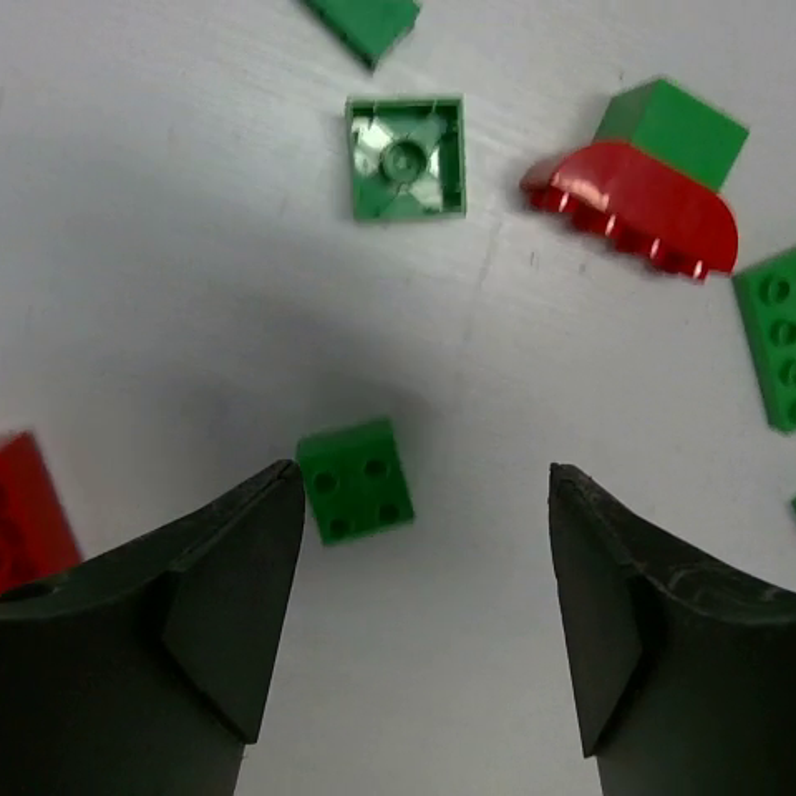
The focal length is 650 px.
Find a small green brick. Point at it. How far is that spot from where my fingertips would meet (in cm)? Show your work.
Where the fingertips would meet: pixel (423, 477), depth: about 14.9 cm
Small green brick: pixel (350, 465), depth: about 20.2 cm
Forward = object depth - fingertip depth = 20.2 - 14.9 = 5.3 cm
Right of the fingertips: about -2.4 cm
Down from the fingertips: about 0.2 cm
Distance = sqrt(forward^2 + right^2 + down^2) = sqrt(5.3^2 + (-2.4)^2 + 0.2^2) = 5.8 cm
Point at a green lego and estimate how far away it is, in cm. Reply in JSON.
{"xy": [788, 294], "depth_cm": 23.5}
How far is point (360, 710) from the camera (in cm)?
26.4
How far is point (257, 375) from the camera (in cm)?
22.1
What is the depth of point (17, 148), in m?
0.191
